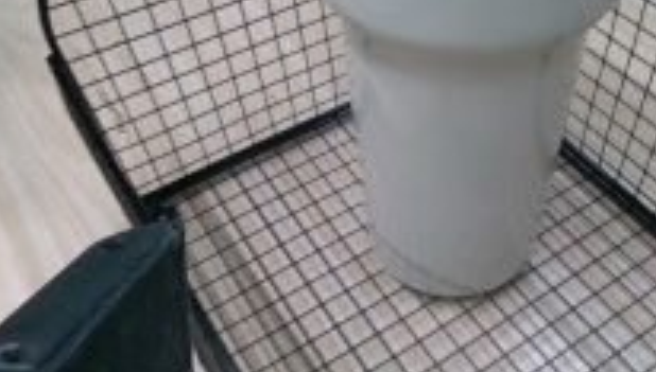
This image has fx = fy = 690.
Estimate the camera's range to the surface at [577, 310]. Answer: 29.1cm
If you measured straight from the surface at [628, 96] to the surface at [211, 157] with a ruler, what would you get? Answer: 23.2cm
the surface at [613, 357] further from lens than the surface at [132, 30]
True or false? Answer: false
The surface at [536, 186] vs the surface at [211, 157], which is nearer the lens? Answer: the surface at [536, 186]
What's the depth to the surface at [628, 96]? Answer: 37.3cm
